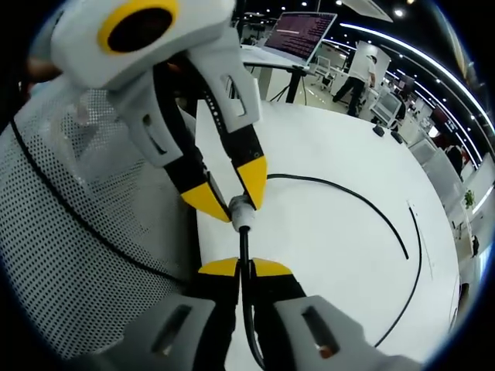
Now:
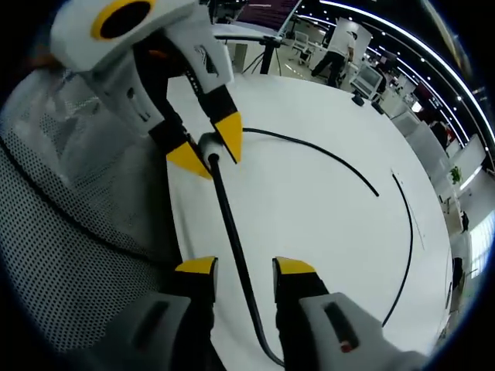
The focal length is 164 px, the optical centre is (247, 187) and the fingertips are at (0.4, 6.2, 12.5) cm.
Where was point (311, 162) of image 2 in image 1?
[332, 203]
